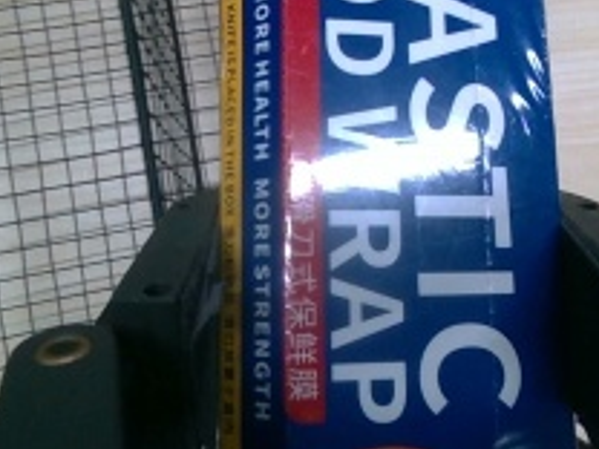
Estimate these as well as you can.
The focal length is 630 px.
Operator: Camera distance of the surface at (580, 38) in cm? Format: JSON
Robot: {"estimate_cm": 34.6}
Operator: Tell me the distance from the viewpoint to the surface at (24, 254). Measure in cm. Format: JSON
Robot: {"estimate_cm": 32.9}
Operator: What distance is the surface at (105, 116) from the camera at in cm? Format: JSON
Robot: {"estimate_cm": 33.3}
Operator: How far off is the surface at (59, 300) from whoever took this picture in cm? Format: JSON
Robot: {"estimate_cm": 32.9}
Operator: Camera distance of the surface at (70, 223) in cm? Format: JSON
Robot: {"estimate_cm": 33.0}
